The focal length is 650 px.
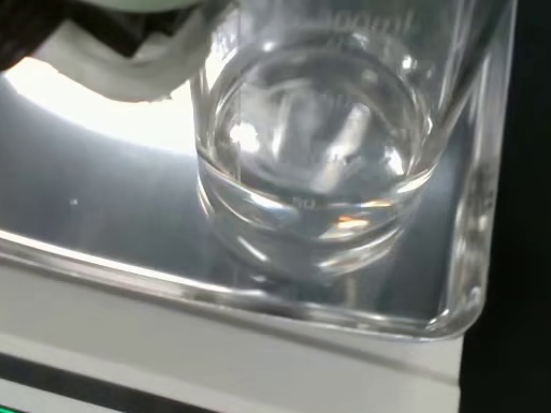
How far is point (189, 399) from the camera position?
0.163 m

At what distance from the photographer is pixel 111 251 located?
0.180 metres

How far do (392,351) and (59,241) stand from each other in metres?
0.095

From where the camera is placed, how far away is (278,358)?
169 millimetres

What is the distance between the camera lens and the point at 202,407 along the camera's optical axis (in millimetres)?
163

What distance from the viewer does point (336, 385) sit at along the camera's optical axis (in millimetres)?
166

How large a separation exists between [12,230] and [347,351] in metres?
0.097

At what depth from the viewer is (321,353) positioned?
0.170m

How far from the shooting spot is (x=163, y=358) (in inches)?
6.57

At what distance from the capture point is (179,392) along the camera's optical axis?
164mm

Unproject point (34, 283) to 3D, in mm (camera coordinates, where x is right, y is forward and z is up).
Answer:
(-64, 174, -21)

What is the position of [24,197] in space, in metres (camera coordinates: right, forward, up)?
(-0.071, 0.186, 0.002)

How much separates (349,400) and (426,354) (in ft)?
0.079

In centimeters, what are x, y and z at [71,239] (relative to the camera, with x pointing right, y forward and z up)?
(-5.7, 18.1, -0.9)

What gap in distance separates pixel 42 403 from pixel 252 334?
0.180 ft

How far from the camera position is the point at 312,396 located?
16.5 cm

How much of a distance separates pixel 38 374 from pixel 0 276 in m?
0.029

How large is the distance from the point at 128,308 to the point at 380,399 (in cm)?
6.9
